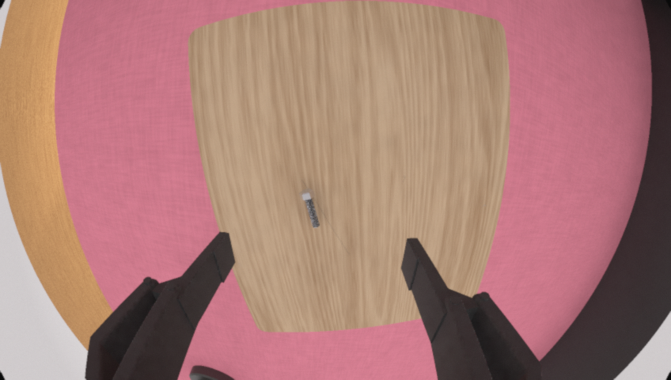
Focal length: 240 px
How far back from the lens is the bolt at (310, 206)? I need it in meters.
about 0.173 m
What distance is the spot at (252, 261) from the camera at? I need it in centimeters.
about 19.8 cm
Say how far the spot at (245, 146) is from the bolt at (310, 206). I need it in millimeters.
about 66 mm
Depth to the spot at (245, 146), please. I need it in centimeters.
about 16.3 cm
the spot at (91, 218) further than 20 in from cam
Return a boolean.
false
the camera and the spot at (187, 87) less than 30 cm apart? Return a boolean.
true
